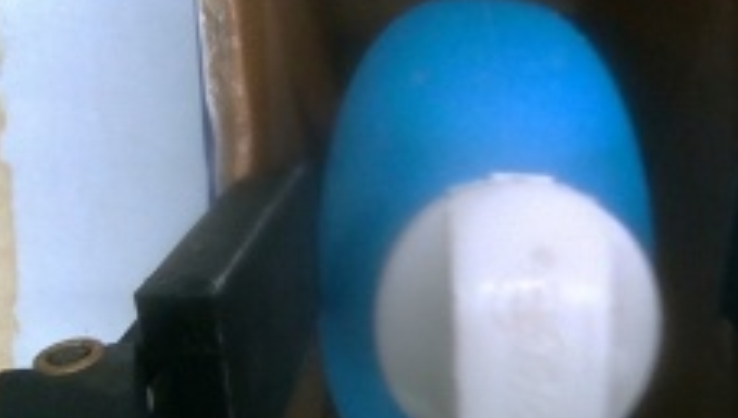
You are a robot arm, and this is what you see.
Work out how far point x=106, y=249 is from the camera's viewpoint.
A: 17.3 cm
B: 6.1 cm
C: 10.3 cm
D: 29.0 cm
D
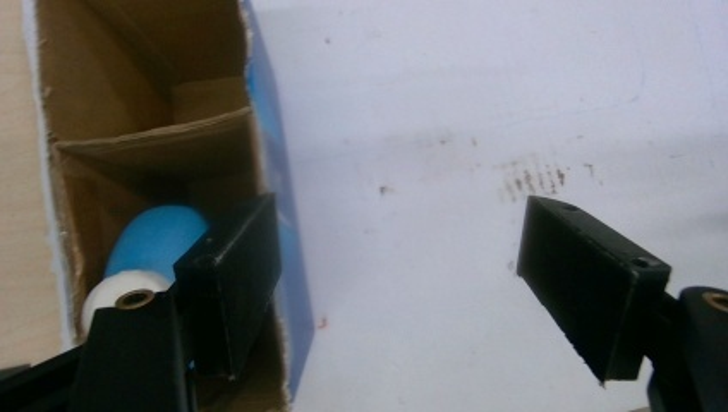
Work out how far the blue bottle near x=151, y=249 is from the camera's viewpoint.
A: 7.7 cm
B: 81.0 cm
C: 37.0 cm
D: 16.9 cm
D
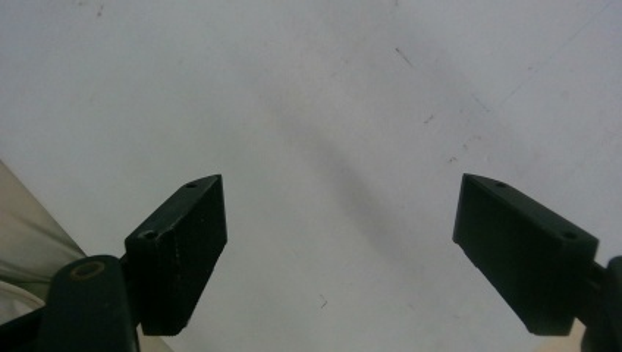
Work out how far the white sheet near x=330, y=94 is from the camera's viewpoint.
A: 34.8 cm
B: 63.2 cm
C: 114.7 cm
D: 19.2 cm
D
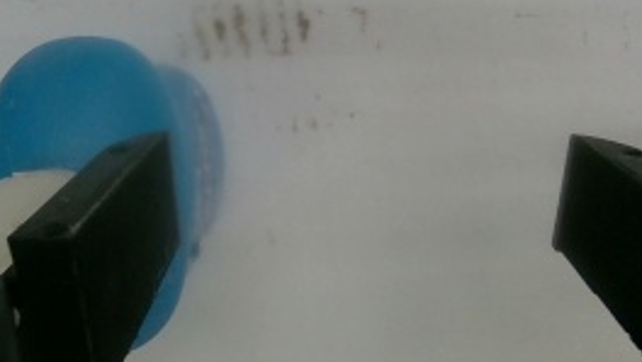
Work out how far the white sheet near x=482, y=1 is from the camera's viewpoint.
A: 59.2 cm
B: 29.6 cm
B
